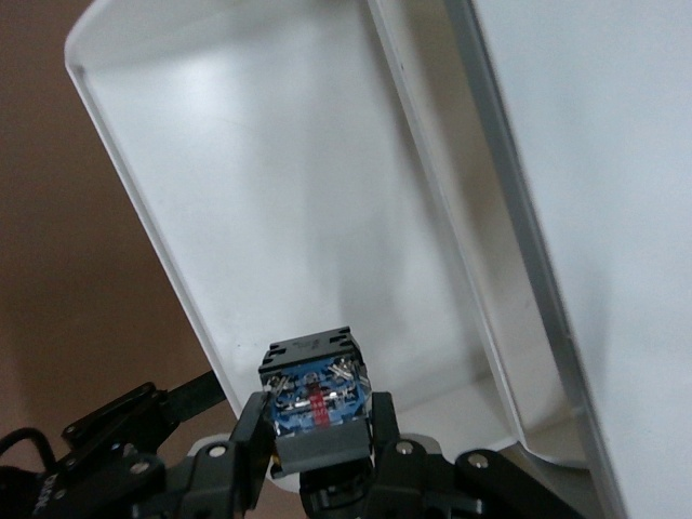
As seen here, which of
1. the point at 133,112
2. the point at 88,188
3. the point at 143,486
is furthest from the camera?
the point at 88,188

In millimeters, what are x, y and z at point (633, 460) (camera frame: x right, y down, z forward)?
(87, 61, 126)

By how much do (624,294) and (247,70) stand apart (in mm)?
203

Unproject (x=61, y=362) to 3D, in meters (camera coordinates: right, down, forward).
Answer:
(-0.267, 0.094, 0.385)

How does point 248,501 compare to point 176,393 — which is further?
point 176,393

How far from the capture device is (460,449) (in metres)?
0.238

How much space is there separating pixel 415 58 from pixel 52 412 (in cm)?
44.1

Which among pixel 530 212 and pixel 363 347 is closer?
pixel 530 212

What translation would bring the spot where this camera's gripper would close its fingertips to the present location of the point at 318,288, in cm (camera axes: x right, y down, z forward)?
(-0.7, -4.4, 8.3)

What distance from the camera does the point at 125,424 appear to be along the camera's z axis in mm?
238

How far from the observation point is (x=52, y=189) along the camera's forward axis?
0.361m

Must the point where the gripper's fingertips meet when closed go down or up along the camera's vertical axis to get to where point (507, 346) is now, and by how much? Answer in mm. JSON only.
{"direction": "up", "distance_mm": 19}

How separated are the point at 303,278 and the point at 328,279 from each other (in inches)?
0.57

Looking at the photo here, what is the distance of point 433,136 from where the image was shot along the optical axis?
176mm

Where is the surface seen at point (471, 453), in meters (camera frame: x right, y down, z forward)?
(0.033, 0.051, 0.110)

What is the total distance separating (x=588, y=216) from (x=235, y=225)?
179 mm

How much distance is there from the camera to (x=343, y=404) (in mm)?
142

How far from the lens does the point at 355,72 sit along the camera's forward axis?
0.746 ft

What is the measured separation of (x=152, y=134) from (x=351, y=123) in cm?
10.8

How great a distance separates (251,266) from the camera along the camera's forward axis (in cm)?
24.1

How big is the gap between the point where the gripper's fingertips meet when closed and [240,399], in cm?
10.6

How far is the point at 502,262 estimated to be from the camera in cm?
19.1

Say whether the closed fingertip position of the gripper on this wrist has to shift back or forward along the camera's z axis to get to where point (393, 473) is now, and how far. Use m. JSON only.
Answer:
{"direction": "back", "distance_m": 0.060}

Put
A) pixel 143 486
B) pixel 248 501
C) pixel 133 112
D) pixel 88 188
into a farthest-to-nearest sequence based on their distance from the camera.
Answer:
pixel 88 188 → pixel 133 112 → pixel 248 501 → pixel 143 486

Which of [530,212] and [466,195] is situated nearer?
[530,212]

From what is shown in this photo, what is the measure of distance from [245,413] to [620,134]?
0.140m

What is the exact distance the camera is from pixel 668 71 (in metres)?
0.106
